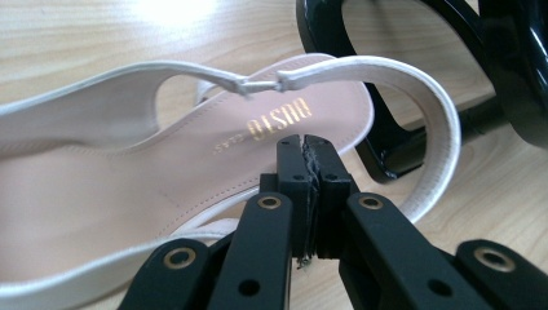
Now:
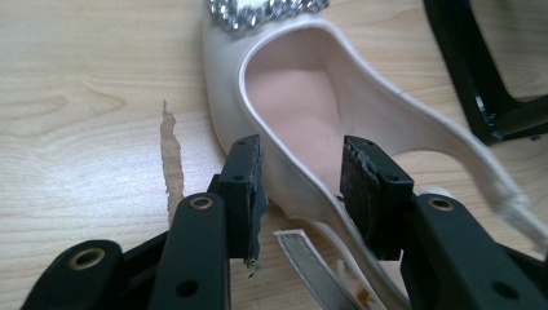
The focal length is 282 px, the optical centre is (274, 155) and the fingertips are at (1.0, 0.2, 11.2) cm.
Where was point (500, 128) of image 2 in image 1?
[392, 166]
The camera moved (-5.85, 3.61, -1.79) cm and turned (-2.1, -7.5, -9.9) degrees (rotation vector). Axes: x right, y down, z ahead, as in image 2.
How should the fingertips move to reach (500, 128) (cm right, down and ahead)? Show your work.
In image 1: (392, 166)
Lens distortion: small
Corrected for the turn = (392, 166) rotated by (2.1, 7.5, 9.9) degrees = (435, 181)
Shift in x = 435 - 500 = -65 px
Pixels from centre = 435 - 274 = 161 px
Depth = (focal length * move right - pixels from centre * move ahead) / shift = (282 * (-5.85) - 161 * (-1.79)) / (-65) = (-1649.7 - (-288.19)) / (-65) = -1361.51 / (-65) = 20.9 cm
Right of the camera ≈ 17.0 cm
Down from the camera ≈ -2.0 cm
Offset = (right, down, depth) - fingertips = (17.0, -2.0, 20.9) - (1.0, 0.2, 11.2) = (16.0, -2.2, 9.7) cm
Is that point where the fingertips would close? no
